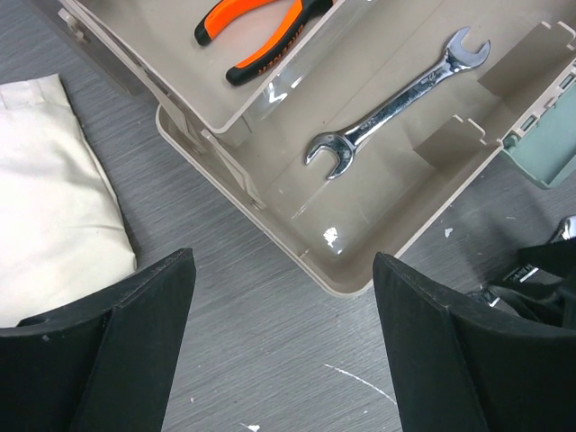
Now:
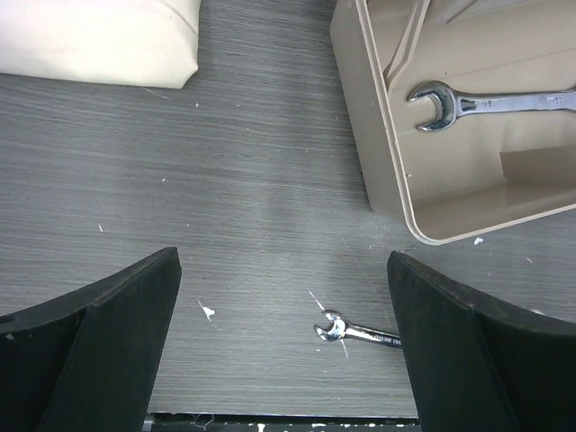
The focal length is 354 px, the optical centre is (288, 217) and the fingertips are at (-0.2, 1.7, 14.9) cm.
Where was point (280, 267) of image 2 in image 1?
[289, 358]
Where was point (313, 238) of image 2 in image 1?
[301, 318]
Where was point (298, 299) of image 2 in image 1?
[320, 376]
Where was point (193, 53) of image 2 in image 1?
[125, 245]
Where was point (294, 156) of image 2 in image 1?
[246, 263]
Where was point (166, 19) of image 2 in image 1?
[95, 236]
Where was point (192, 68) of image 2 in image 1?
[131, 256]
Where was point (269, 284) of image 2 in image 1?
[289, 378]
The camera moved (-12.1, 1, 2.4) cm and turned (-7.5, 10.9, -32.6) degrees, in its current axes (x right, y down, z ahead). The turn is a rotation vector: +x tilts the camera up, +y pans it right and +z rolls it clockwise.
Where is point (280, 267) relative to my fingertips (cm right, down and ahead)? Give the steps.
In image 1: (289, 358)
Lens distortion: small
Without the rotation = (289, 358) rotated by (7.5, -10.9, 32.6) degrees = (162, 273)
Parallax in x = 162 - 280 = -118 px
Pixels from centre = 162 - 288 = -126 px
Depth = (focal length · move right - pixels from centre · move ahead) / parallax = (354 · (-12.1) - (-126) · 2.4) / (-118) = (-4283.4 - (-302.4)) / (-118) = -3981 / (-118) = 33.7 cm
Right of the camera = (x - centre x) · depth / focal length = (280 - 288) · 33.7 / 354 = -0.8 cm
Down from the camera = (y - centre y) · depth / focal length = (267 - 217) · 33.7 / 354 = 4.8 cm
From the fingertips = (right, down, depth) - fingertips = (-0.8, 4.8, 33.7) - (-0.2, 1.7, 14.9) = (-0.6, 3.1, 18.8) cm
Between the fingers? no
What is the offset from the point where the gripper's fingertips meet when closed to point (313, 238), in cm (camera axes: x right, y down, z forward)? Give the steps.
In image 1: (301, 318)
Lens distortion: small
Without the rotation = (301, 318) rotated by (7.5, -10.9, 32.6) degrees = (193, 246)
Parallax in x = 193 - 313 = -120 px
Pixels from centre = 193 - 288 = -95 px
Depth = (focal length · move right - pixels from centre · move ahead) / parallax = (354 · (-12.1) - (-95) · 2.4) / (-120) = (-4283.4 - (-228)) / (-120) = -4055.4 / (-120) = 33.8 cm
Right of the camera = (x - centre x) · depth / focal length = (313 - 288) · 33.8 / 354 = 2.4 cm
Down from the camera = (y - centre y) · depth / focal length = (238 - 217) · 33.8 / 354 = 2.0 cm
From the fingertips = (right, down, depth) - fingertips = (2.4, 2.0, 33.8) - (-0.2, 1.7, 14.9) = (2.6, 0.3, 18.9) cm
Between the fingers? no
